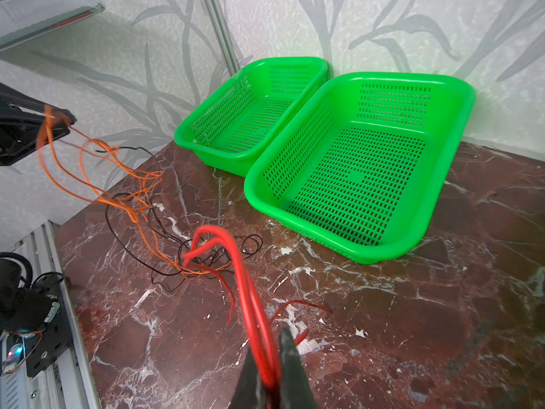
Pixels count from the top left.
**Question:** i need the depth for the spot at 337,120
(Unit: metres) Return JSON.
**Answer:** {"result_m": 0.538}

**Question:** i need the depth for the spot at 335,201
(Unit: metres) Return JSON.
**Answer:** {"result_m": 0.426}

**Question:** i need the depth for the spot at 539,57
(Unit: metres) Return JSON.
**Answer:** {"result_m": 0.347}

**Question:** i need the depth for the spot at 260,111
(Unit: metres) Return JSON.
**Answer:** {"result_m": 0.689}

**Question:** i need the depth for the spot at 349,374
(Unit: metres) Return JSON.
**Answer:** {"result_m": 0.278}

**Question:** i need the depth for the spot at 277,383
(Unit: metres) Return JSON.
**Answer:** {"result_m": 0.065}

